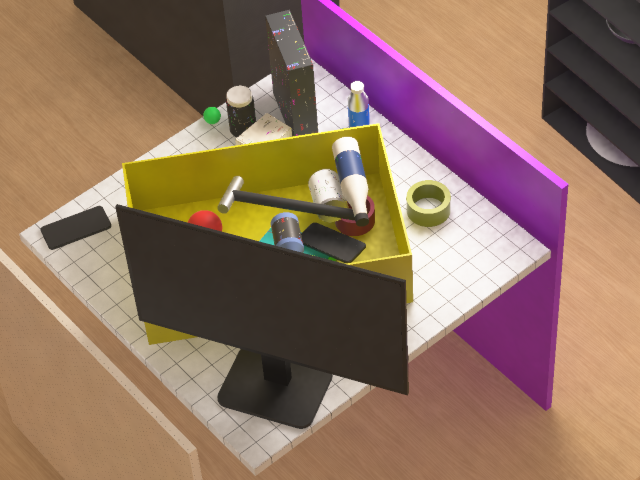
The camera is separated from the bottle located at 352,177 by 4.20 m.
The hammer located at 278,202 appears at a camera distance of 4.23 m.
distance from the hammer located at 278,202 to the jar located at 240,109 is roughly 0.33 m
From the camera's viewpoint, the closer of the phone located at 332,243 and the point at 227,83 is the phone located at 332,243.
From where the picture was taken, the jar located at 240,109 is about 4.45 m away.
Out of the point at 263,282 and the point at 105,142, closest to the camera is the point at 263,282.
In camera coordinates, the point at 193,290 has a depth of 3.88 m.
